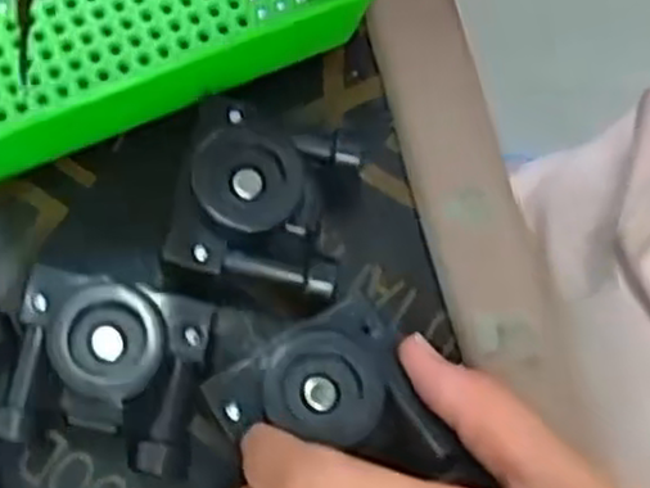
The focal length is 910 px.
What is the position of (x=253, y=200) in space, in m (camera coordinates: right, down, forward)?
(-0.021, -0.012, 0.260)

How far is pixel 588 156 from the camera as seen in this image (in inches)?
16.49

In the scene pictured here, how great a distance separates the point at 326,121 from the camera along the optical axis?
12.14 inches

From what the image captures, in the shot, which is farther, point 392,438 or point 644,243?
point 644,243

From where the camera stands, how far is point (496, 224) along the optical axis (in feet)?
0.99

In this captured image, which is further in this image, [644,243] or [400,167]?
[644,243]

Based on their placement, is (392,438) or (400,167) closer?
(392,438)

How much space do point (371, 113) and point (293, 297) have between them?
7.8cm

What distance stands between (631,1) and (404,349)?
924 millimetres

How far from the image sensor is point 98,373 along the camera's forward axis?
23.9 cm

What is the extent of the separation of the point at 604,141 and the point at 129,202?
0.23 metres

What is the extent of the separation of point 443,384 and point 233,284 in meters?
0.06

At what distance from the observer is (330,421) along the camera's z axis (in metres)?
0.24

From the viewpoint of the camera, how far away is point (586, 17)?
3.676 ft

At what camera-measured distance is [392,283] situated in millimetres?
293

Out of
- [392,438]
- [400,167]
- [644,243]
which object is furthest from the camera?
[644,243]

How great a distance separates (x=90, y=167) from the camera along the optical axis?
284 millimetres

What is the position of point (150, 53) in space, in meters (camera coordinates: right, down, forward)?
(-0.056, -0.061, 0.287)

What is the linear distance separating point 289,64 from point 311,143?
3.2 centimetres

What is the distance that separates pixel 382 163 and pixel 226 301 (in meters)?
0.08

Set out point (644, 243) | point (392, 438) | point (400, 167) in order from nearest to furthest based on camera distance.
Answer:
point (392, 438) → point (400, 167) → point (644, 243)

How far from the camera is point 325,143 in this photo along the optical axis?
280 mm

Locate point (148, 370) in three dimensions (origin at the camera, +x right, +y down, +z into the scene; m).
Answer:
(-0.048, 0.034, 0.241)
